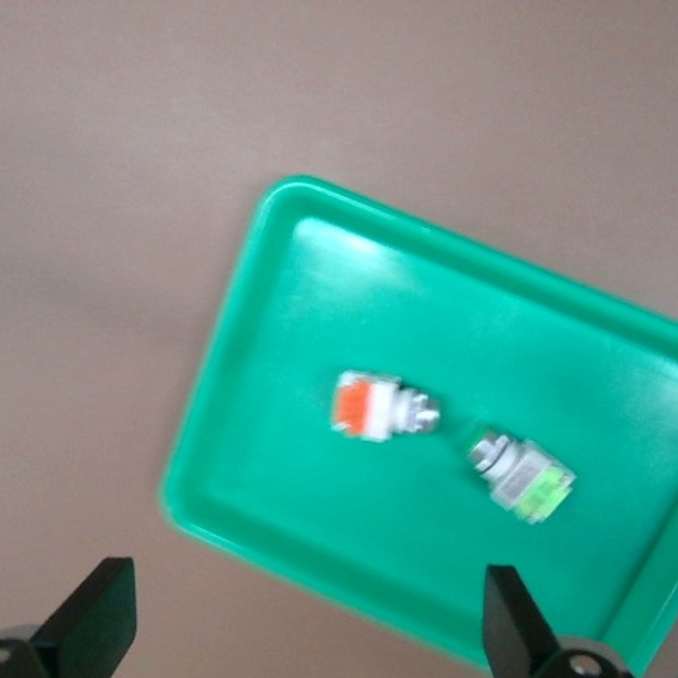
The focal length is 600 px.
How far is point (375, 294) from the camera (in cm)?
38.6
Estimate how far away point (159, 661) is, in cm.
46.1
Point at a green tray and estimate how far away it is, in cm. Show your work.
Location: (314, 293)
Edges: (397, 630), (541, 269)
Apparent size = sqrt((541 - 397)**2 + (630 - 269)**2) = 389 px
Real size ~ 25.3 cm
Distance = focal length * real size / apparent size = 600 * 25.3 / 389 = 39.0 cm
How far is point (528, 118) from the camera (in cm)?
35.5
